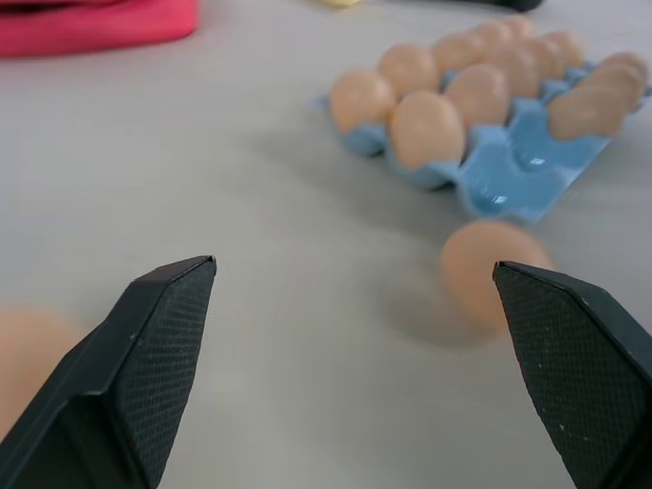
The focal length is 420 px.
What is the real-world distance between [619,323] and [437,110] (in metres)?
0.17

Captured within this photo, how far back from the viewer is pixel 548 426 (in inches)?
3.11

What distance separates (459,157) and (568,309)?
151 mm

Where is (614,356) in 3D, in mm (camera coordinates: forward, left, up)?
(62, -44, -17)

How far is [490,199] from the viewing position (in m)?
0.21

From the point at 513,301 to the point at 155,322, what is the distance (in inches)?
2.99

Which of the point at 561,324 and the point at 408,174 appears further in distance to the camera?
the point at 408,174

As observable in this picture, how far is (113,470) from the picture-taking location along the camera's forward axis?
0.199ft

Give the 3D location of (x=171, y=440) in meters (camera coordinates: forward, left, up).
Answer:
(0.074, 0.028, -0.036)

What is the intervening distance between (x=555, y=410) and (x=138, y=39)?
39.7 cm

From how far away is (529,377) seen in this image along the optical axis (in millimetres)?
87

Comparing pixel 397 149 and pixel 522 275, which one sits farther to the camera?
pixel 397 149

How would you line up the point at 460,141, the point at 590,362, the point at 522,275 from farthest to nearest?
the point at 460,141, the point at 522,275, the point at 590,362

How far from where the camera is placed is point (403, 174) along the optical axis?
223 millimetres

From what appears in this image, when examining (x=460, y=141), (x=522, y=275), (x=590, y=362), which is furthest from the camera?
(x=460, y=141)

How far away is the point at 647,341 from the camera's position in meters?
0.06

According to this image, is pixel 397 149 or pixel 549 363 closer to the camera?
pixel 549 363

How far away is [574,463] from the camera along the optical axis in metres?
0.07

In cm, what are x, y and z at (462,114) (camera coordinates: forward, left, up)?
(23.2, -7.7, 7.3)

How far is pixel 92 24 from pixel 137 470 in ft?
1.20

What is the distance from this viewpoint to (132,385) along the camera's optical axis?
61 millimetres

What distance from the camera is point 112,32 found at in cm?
33.2

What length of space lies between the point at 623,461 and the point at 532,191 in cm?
17.3
